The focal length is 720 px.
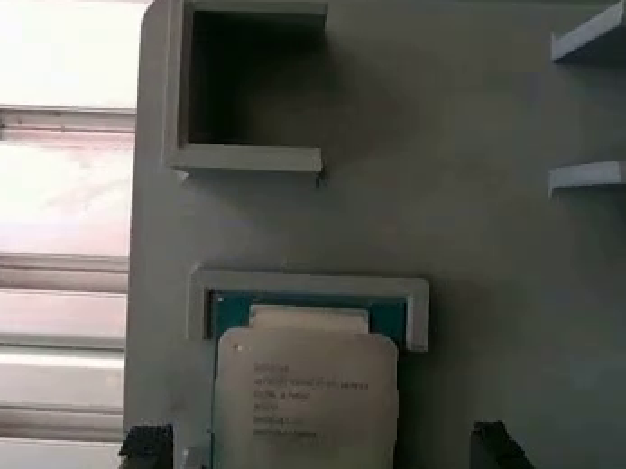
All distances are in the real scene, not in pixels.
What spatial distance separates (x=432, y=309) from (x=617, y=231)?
0.05 metres

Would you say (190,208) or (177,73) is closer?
(177,73)

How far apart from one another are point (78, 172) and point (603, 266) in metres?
0.14

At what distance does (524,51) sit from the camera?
0.606ft

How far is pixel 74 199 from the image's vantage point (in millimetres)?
190

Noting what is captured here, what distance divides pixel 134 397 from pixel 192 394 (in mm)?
15

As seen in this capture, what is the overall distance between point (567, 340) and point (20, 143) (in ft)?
0.50

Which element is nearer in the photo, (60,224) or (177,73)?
(177,73)

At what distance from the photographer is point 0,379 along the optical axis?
192mm

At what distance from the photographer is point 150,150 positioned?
0.599ft

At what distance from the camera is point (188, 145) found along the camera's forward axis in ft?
0.48

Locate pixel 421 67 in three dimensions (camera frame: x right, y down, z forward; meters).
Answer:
(0.028, -0.043, 0.184)

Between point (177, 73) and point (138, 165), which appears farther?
point (138, 165)

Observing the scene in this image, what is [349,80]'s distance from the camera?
0.602 ft

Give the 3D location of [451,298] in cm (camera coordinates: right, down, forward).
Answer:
(3.5, 1.6, 18.7)

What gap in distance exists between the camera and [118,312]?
0.19m

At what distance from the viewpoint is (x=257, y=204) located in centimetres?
18.4

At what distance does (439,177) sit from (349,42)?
4.2cm

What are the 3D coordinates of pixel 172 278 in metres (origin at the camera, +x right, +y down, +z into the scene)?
(-0.036, 0.011, 0.183)

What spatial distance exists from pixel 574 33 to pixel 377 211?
0.211 feet

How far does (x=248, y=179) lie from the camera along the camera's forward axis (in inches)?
7.22
